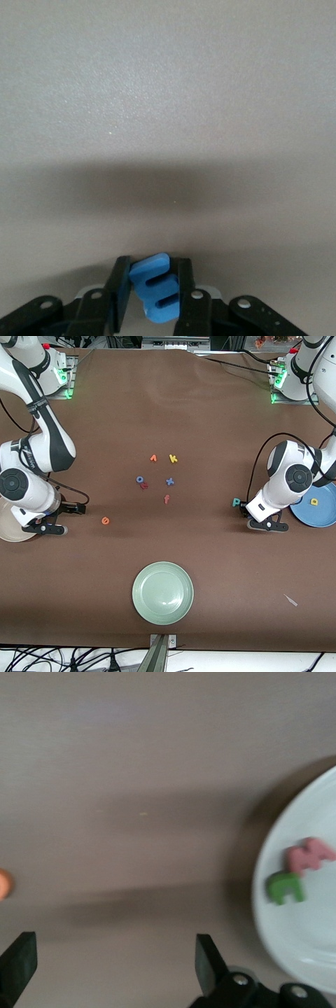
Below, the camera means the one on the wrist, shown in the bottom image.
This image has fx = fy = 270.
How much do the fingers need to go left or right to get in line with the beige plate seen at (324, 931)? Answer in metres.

right: 0.171 m

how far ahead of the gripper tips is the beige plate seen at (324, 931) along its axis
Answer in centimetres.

around 5.9 cm

